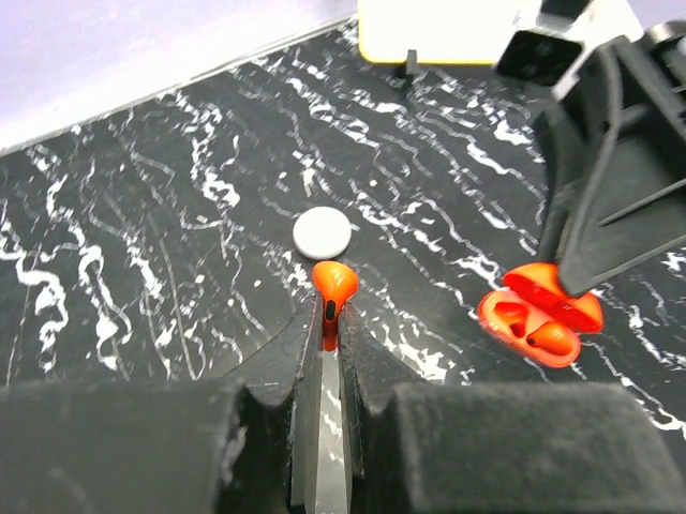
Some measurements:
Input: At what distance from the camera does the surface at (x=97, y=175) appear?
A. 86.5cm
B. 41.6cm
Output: B
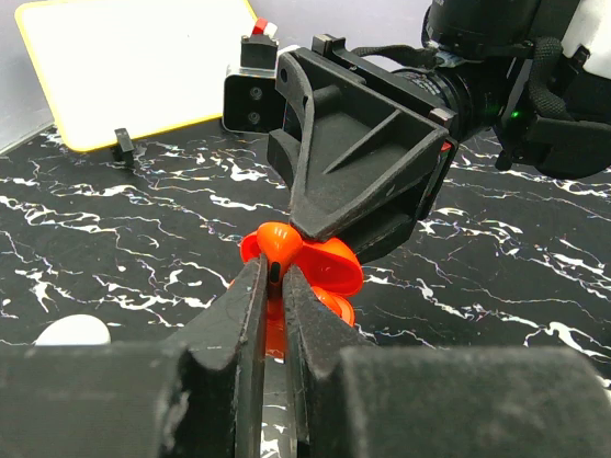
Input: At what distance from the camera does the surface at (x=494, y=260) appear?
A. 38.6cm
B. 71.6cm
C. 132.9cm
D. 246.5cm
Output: A
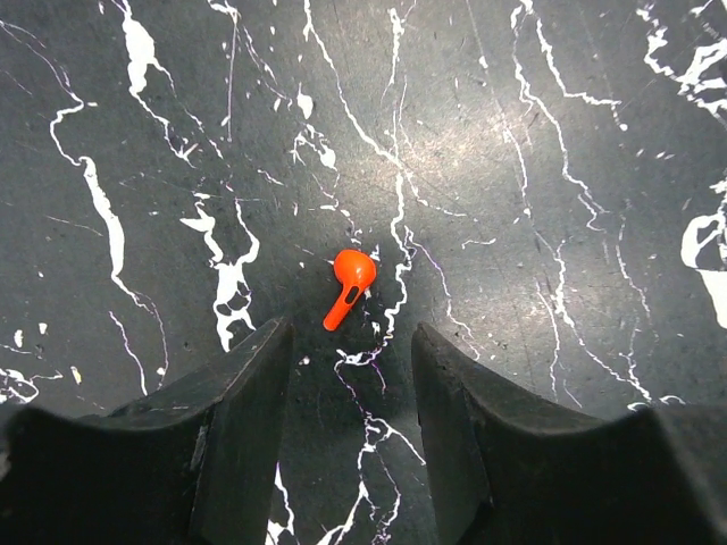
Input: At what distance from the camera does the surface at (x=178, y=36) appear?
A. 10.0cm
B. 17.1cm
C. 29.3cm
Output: B
